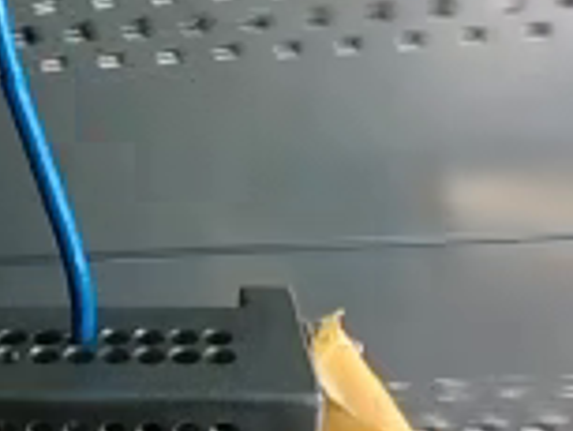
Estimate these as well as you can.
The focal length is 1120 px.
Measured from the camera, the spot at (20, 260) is 39.9 cm away.
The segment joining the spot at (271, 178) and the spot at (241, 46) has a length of 4.7 cm.
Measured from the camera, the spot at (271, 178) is 39.6 cm away.
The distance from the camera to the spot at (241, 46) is 38.4 cm.
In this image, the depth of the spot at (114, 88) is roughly 38.4 cm.
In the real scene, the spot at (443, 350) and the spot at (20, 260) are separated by 15.4 cm, point to point.
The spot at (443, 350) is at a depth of 41.4 cm.
